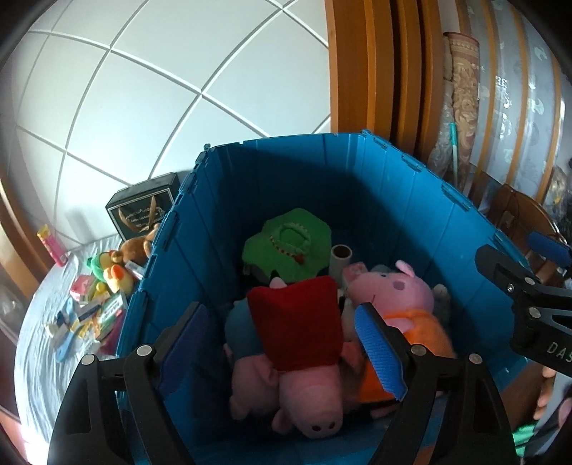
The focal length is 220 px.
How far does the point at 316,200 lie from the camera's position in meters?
0.592

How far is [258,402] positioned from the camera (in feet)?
0.706

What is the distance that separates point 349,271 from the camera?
17.22 inches

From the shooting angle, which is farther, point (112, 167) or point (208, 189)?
point (112, 167)

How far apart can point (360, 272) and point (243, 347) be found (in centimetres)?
27.9

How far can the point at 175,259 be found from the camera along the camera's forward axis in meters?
0.216

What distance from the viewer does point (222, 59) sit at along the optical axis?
51.0 centimetres

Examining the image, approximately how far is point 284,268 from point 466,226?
0.346m

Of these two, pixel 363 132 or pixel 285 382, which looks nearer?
pixel 285 382

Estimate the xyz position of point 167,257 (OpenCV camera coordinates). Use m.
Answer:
(-0.115, 0.013, 0.199)

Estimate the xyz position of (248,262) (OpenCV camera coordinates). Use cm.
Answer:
(-7.0, 3.8, 45.2)

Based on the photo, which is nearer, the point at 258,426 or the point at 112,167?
the point at 258,426

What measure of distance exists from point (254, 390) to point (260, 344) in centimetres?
5.9

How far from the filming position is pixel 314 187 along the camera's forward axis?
56.9 centimetres

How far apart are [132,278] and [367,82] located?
3.165 ft

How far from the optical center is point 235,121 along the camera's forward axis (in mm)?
666

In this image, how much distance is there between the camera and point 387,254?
446 mm

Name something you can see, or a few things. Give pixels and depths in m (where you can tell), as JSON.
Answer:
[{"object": "red dress", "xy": [296, 322], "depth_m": 0.217}, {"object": "yellow plush duck", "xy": [114, 275], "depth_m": 0.466}, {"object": "orange dress", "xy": [430, 335], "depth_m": 0.185}, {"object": "white-clothed table", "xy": [43, 322]}, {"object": "brown plush", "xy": [136, 246], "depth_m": 0.534}, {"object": "deep blue crate", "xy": [286, 172], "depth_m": 0.535}]
